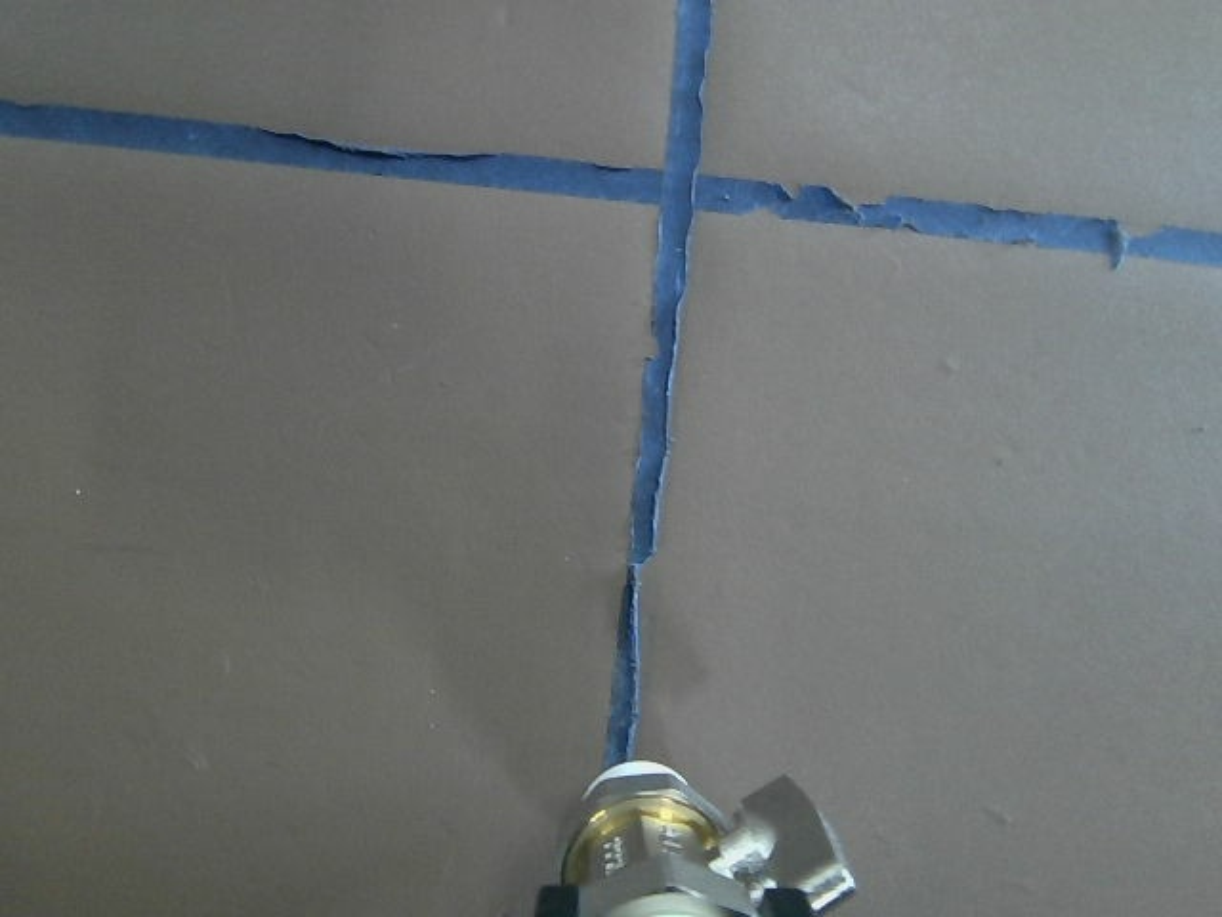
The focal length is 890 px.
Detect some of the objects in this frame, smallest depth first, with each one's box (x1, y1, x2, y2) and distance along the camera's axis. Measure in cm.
- blue tape: [0, 101, 661, 204], 24.3 cm
- blue tape: [605, 0, 712, 766], 24.7 cm
- blue tape: [697, 176, 1222, 267], 24.9 cm

